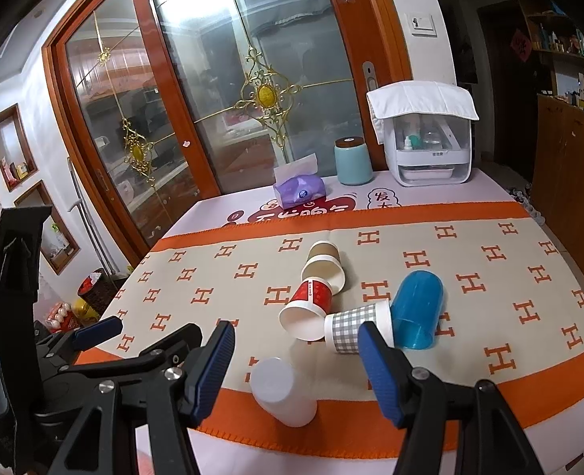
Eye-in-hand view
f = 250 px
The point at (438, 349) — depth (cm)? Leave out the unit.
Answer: 26.1
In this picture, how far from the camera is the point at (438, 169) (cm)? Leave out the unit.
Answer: 58.1
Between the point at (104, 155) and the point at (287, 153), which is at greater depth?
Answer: point at (104, 155)
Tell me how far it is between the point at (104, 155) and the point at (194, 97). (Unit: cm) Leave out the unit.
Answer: 71.2
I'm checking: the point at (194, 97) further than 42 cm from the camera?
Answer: yes
